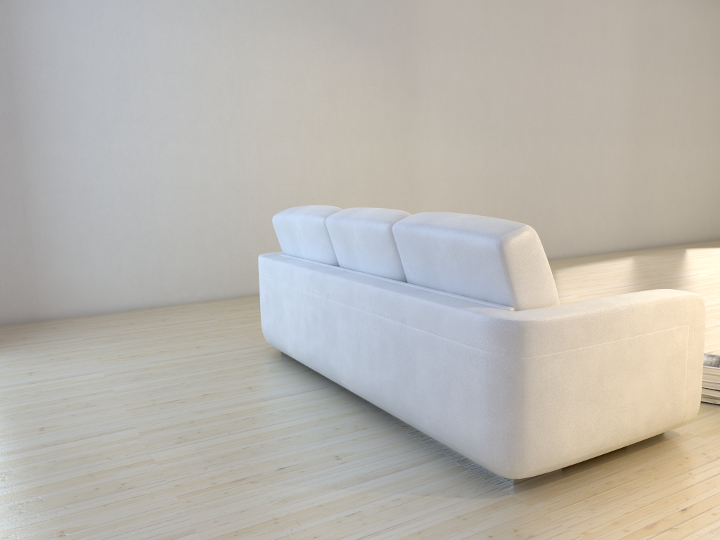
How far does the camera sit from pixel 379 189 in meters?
5.97

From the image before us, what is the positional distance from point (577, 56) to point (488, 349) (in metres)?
6.21

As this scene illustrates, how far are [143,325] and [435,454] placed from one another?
2804 millimetres

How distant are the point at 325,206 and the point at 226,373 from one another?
1.01 m

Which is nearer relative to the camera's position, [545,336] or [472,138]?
[545,336]

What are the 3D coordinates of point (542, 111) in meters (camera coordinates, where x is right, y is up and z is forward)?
(2.03, 1.76, 6.92)

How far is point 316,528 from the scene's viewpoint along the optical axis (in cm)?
179

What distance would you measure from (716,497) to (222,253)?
4.13m

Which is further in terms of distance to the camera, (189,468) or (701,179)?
(701,179)

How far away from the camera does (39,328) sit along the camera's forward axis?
4.39 m

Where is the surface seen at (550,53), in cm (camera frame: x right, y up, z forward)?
(210, 239, 688)

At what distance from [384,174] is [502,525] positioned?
4514mm

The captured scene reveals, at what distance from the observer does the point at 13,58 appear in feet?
14.3

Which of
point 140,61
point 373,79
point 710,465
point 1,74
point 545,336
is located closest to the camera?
point 545,336

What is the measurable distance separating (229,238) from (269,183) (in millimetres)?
593

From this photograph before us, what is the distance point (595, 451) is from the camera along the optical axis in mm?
2028

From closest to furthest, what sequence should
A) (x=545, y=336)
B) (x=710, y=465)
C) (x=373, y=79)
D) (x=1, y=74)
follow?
1. (x=545, y=336)
2. (x=710, y=465)
3. (x=1, y=74)
4. (x=373, y=79)

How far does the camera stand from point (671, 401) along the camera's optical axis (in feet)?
7.18

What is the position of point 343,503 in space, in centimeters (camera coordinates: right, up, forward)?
(-5, -72, 193)

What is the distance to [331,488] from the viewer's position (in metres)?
2.02

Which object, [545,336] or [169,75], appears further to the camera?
[169,75]

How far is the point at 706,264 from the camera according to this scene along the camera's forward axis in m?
6.59

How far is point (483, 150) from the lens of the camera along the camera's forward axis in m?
6.56
